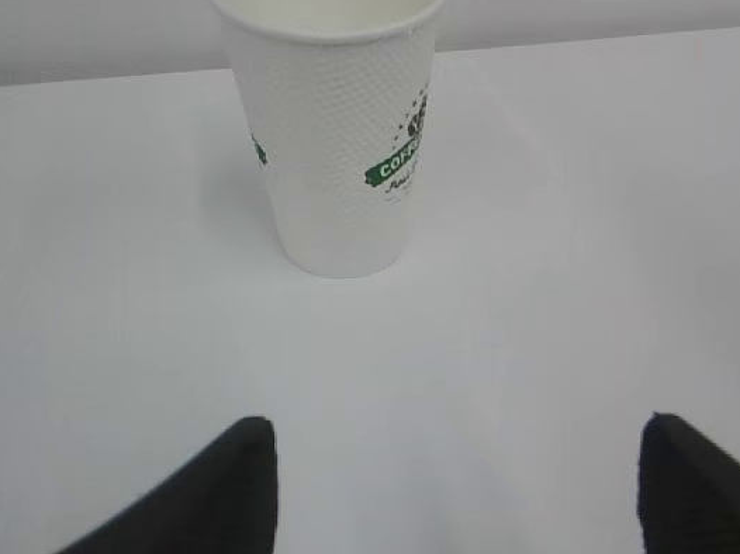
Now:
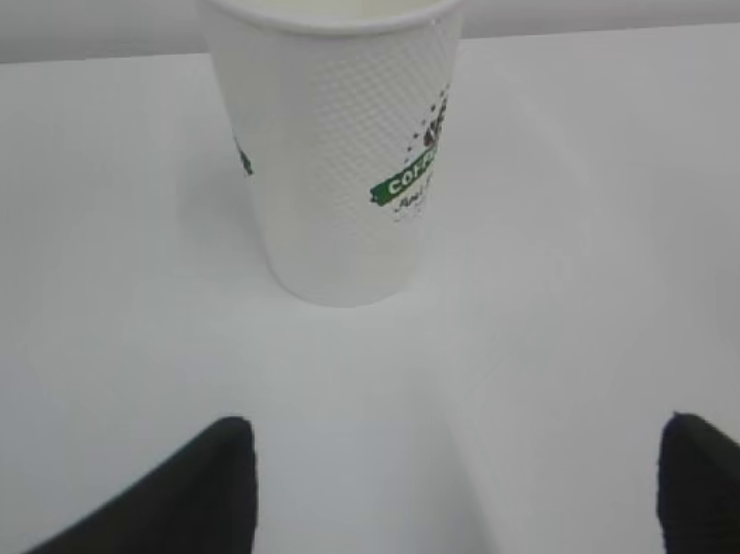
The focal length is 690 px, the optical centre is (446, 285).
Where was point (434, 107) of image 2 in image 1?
[415, 103]
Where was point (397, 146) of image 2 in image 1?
[385, 136]
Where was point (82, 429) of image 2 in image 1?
[129, 378]
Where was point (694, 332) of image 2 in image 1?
[647, 293]
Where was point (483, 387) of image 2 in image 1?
[465, 340]
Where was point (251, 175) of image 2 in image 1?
[265, 164]
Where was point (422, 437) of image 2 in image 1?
[414, 380]
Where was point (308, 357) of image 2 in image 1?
[316, 319]
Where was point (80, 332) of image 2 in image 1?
[122, 302]
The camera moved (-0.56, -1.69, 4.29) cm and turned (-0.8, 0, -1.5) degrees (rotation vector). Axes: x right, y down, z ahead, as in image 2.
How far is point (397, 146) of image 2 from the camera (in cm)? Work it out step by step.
Same point in image 1: (385, 136)
Lens distortion: small
Corrected for the turn = (385, 136) rotated by (0.8, 0, 1.5) degrees = (389, 124)
Parallax in y = 124 - 146 = -22 px
Pixels from centre = 124 - 285 = -161 px
Depth = (focal length × move down - pixels from centre × move ahead) / parallax = (690 × (-1.69) - (-161) × 4.29) / (-22) = (-1166.1 - (-690.69)) / (-22) = -475.41 / (-22) = 21.6 cm
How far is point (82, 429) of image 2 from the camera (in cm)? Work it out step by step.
Same point in image 1: (129, 378)
Lens distortion: small
Corrected for the turn = (129, 378) rotated by (0.8, 0, 1.5) degrees = (127, 360)
Parallax in y = 360 - 429 = -69 px
Pixels from centre = 360 - 285 = 75 px
Depth = (focal length × move down - pixels from centre × move ahead) / parallax = (690 × (-1.69) - 75 × 4.29) / (-69) = (-1166.1 - 321.75) / (-69) = -1487.85 / (-69) = 21.6 cm
